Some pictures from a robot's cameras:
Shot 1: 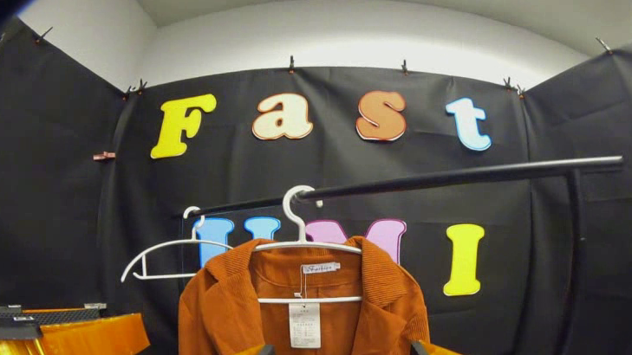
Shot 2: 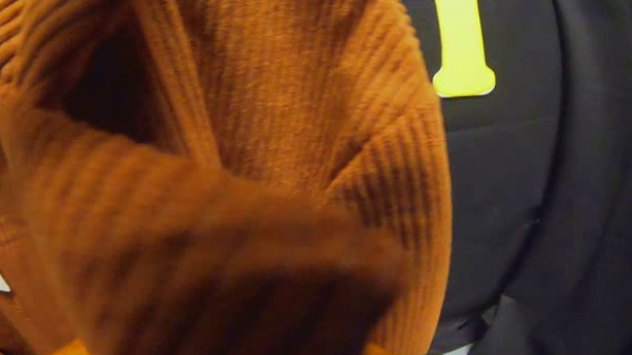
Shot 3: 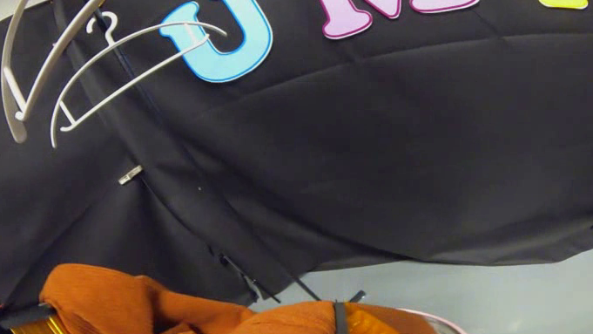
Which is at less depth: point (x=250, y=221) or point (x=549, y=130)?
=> point (x=549, y=130)
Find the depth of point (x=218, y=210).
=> 105.3 cm
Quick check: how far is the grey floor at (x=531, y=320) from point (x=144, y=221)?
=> 150.9 cm
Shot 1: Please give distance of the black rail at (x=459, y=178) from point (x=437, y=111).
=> 97.1 cm
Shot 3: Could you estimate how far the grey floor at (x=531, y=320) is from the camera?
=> 55.0 cm
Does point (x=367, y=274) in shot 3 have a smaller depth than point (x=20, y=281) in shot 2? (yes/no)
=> no
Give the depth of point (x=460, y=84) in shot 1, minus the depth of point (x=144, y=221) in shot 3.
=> 24.3 cm
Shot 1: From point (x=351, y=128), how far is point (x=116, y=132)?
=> 97.3 cm
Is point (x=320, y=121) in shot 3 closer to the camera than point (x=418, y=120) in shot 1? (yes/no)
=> yes
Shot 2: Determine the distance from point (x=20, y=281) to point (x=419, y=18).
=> 69.9 cm
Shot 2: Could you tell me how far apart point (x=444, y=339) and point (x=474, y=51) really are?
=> 111.7 cm
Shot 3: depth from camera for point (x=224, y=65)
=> 68.6 cm
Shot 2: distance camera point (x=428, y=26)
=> 56.0 cm
